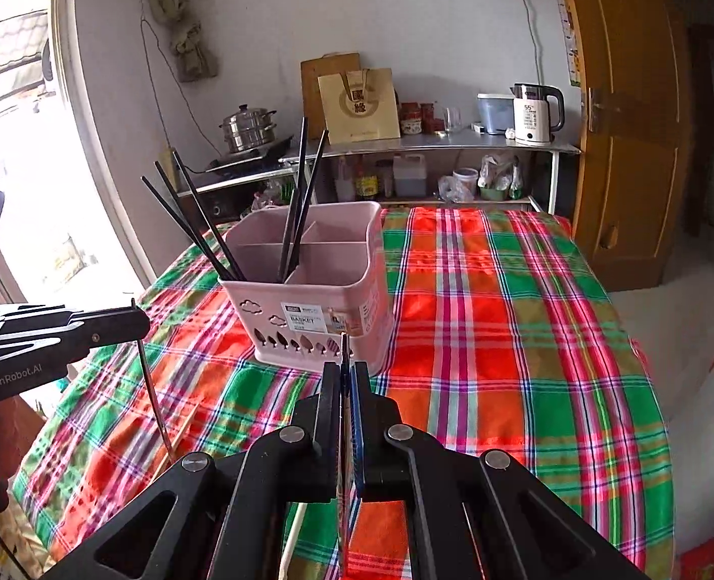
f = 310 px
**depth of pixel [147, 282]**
1.321 m

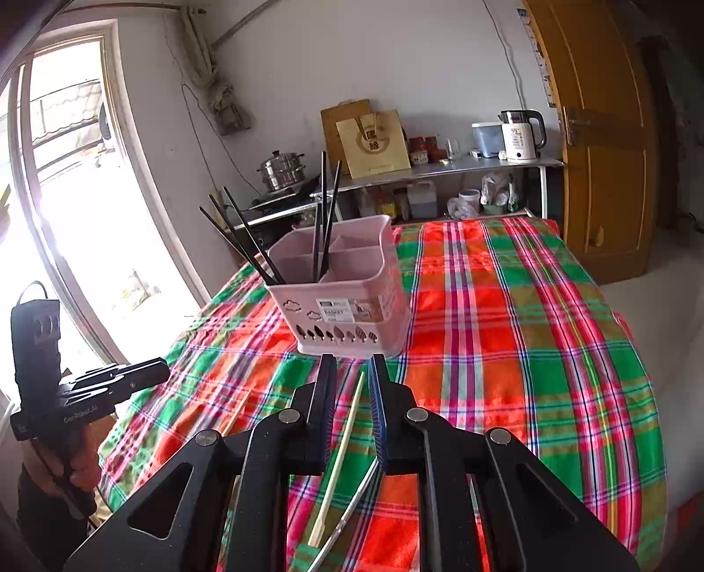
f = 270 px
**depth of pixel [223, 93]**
1.250 m

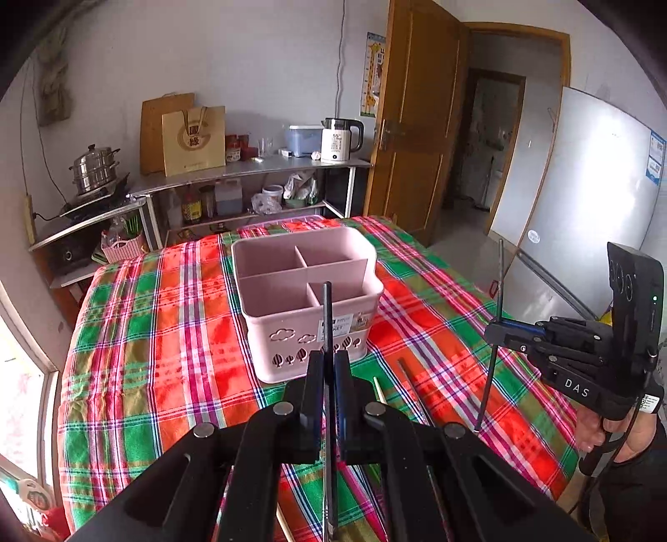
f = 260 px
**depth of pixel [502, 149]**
2.693 m

